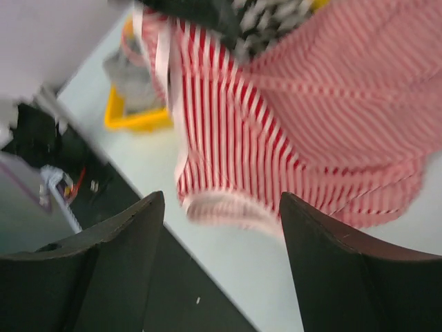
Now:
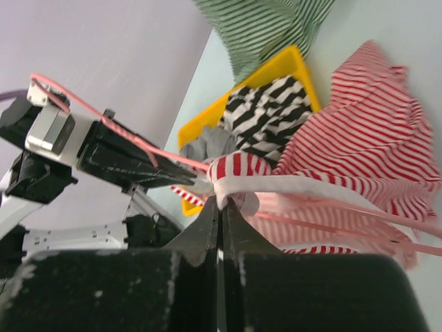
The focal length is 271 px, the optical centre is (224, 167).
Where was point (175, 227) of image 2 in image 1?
[86, 145]
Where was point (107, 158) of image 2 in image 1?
out of view
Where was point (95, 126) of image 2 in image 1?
moved
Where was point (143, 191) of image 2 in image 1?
[54, 94]
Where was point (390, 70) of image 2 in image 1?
out of view
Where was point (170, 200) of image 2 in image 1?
[88, 108]
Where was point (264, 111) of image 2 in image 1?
[255, 18]
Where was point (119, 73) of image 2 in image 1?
out of view
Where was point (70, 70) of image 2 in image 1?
out of view
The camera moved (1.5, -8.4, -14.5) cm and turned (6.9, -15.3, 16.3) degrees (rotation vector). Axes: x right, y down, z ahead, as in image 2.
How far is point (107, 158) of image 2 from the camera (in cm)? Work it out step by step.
Match in image 1: out of view, so can't triangulate
Depth by eye ≈ 30.6 cm
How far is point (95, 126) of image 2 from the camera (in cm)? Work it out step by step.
Match in image 1: it moved, so can't triangulate
Depth by eye ≈ 30.2 cm
